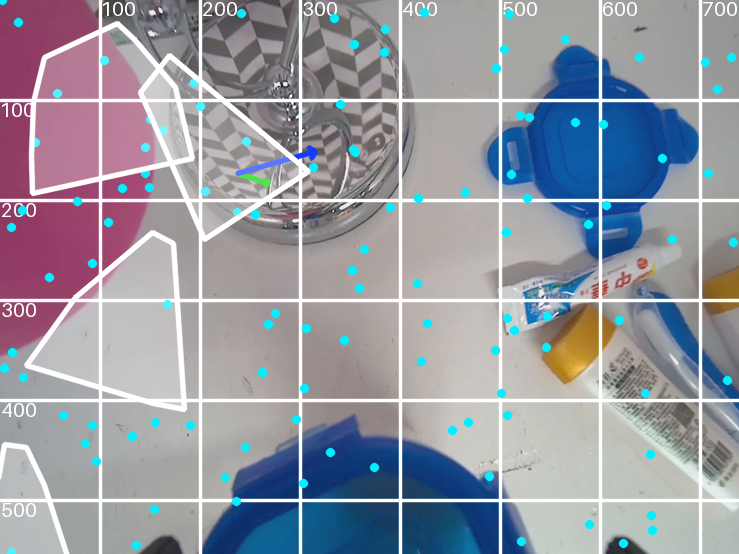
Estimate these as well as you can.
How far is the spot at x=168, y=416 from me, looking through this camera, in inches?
9.6 inches
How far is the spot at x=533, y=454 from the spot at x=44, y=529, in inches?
11.0 inches
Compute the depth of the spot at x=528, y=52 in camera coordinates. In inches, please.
11.4 inches
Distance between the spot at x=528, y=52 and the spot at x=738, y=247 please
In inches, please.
6.7 inches
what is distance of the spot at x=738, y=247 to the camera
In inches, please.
10.2 inches
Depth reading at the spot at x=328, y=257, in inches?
10.3 inches
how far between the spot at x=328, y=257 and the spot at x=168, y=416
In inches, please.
5.0 inches
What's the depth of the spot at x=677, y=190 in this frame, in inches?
10.5 inches
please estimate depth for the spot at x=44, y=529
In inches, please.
9.2 inches
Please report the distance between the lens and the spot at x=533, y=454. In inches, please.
9.4 inches
